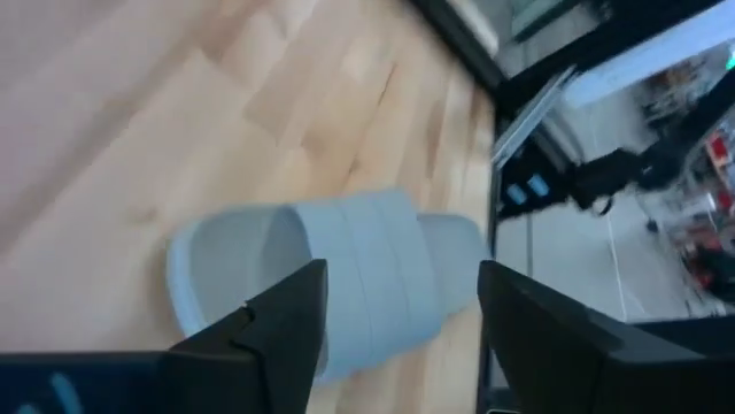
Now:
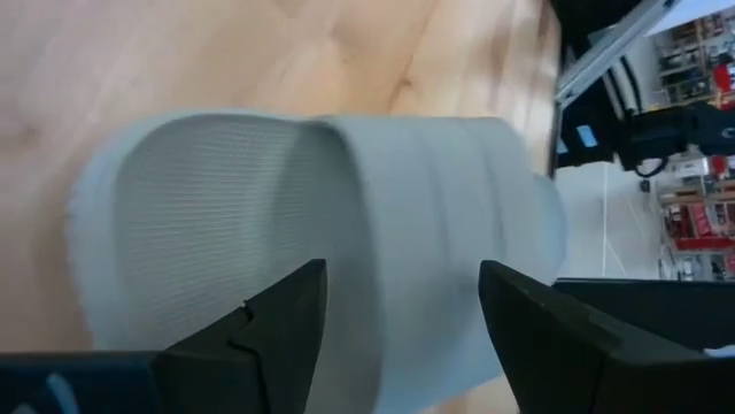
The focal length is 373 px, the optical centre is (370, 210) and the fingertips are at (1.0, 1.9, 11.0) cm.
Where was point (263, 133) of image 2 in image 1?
[256, 217]
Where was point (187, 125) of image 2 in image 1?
[218, 217]
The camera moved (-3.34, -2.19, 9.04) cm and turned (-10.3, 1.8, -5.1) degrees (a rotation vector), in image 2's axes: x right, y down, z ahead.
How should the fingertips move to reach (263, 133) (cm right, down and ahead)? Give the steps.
Same point in image 1: (256, 217)
Lens distortion: small, but the shift is too small to rely on once the turn is undone
Depth by eye ≈ 11.5 cm
Right of the camera = (x − centre x) × depth / focal length = (263 − 370) × 11.5 / 373 = -3.3 cm
Down from the camera = (y − centre y) × depth / focal length = (133 − 210) × 11.5 / 373 = -2.4 cm
Offset = (right, down, depth) − fingertips = (-3.3, -2.4, 11.5) − (1.0, 1.9, 11.0) = (-4.3, -4.3, 0.5) cm
Is that point where the fingertips would close? no
